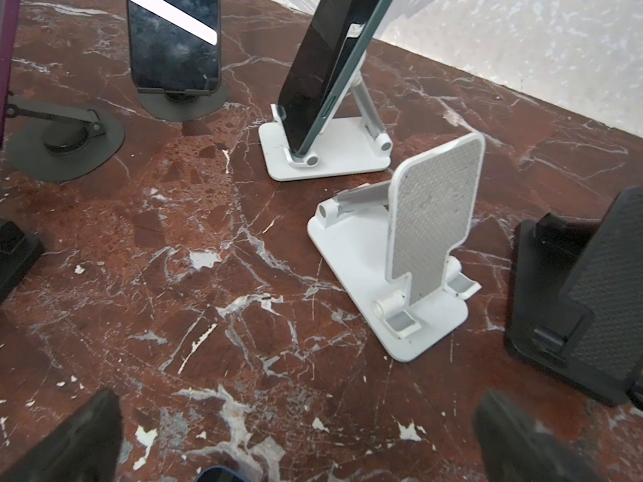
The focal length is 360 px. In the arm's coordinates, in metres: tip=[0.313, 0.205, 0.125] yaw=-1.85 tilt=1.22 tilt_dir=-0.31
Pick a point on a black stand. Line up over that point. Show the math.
Black stand: at (69, 141)
Where the gripper would land: (277, 480)
Error right in the picture ≈ -0.179 m
Error up in the picture ≈ 0.201 m
Picture right, in the arm's axes = (cos(yaw), sin(yaw)) = (cos(-1.85), sin(-1.85)) = (-0.276, -0.961)
Picture up, in the arm's axes = (-sin(yaw), cos(yaw)) = (0.961, -0.276)
Move = error right × picture right + error up × picture up = -0.179 × (-0.276, -0.961) + 0.201 × (0.961, -0.276) = (0.243, 0.117) m
Target = tip + move = (0.313, 0.205) + (0.243, 0.117) = (0.556, 0.322) m
Distance to move = √(0.243² + 0.117²) = 0.270 m
Lined up before moving (within 0.02 m)? 0.270 ≥ 0.02, so no
